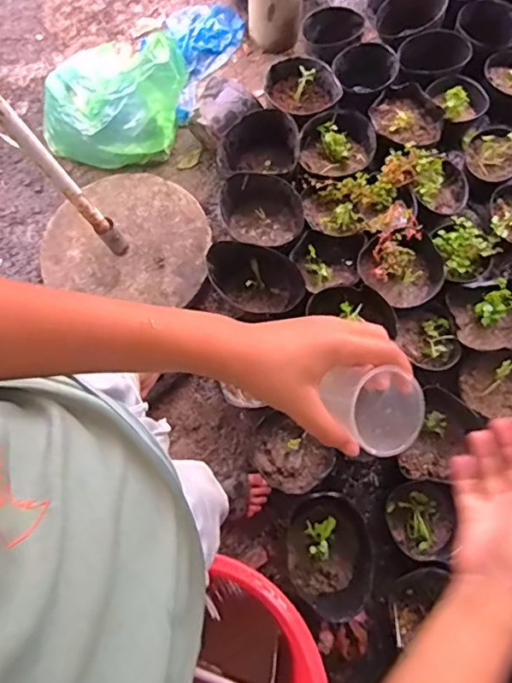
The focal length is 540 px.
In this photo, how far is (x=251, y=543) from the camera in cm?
123.3

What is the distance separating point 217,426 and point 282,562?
32.3cm

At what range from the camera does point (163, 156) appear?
1.417 meters

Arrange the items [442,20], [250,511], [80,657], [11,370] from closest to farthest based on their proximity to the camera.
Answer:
[80,657] < [11,370] < [250,511] < [442,20]

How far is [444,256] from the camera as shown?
48.74 inches

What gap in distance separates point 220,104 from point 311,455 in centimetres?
89.2

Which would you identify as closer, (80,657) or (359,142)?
(80,657)

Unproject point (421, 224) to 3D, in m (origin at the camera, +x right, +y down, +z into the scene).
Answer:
(0.414, -0.292, 1.300)

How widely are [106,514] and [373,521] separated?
103.0 cm

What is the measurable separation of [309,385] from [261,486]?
0.901 meters

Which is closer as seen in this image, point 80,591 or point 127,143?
point 80,591

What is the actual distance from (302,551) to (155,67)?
1.142 meters

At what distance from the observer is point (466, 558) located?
1.409 ft

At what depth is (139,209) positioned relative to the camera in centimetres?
134.6

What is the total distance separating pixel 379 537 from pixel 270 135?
3.254 feet

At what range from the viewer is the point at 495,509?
0.451 metres

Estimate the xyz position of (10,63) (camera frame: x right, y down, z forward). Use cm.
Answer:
(-71.5, -81.1, 153.3)

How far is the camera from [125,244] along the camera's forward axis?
1.279 m

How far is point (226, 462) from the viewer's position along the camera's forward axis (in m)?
1.272

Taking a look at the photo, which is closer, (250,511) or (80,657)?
(80,657)

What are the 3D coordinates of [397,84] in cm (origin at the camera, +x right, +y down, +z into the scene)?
(36.3, -66.2, 131.1)

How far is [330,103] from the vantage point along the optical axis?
1.352 metres

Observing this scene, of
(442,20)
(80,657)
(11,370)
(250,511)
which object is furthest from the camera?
(442,20)
